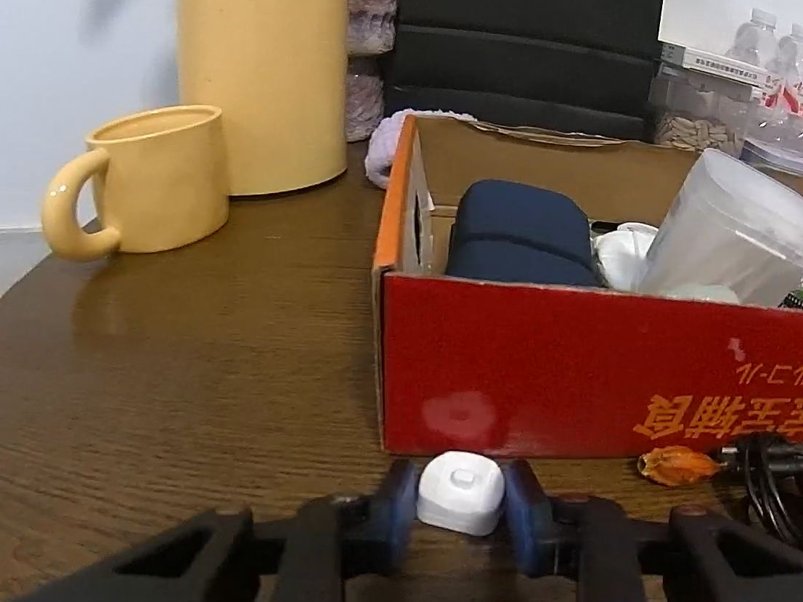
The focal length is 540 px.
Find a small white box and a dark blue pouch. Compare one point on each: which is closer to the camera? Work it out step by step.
Small white box: pixel (462, 491), depth ≈ 14.9 cm
Dark blue pouch: pixel (515, 252), depth ≈ 23.3 cm
Compare the depths: 14.9 < 23.3
Closer to the camera: small white box
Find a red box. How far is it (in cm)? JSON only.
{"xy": [678, 375], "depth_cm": 16.3}
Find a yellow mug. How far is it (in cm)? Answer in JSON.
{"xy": [162, 183], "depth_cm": 27.4}
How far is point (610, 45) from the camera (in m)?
0.446
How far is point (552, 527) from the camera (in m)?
0.105
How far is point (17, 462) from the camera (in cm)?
15.3
